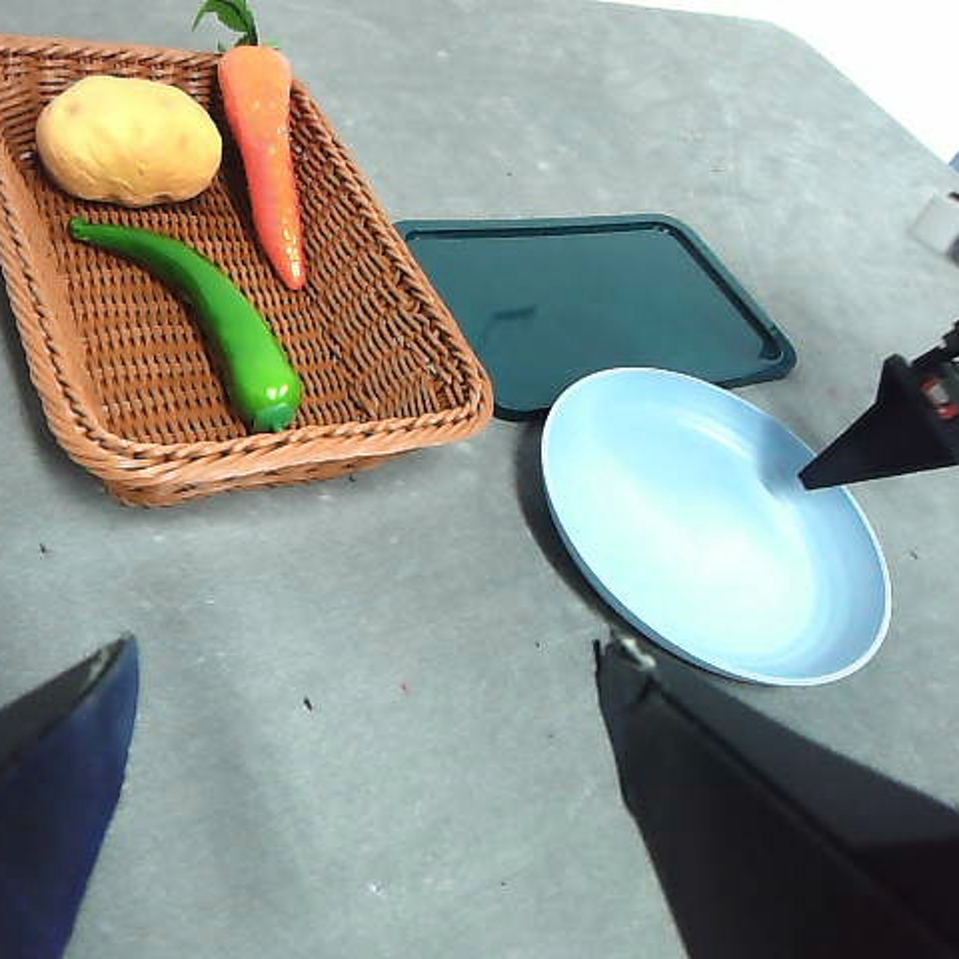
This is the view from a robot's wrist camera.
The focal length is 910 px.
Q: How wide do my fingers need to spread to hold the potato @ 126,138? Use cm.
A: 6.1cm
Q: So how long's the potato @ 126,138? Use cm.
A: 9.0cm
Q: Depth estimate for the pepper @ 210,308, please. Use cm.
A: 42.7cm
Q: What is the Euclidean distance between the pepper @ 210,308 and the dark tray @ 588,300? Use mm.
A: 275mm
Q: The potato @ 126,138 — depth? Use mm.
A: 452mm
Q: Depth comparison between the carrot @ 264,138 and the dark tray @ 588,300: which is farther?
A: the dark tray
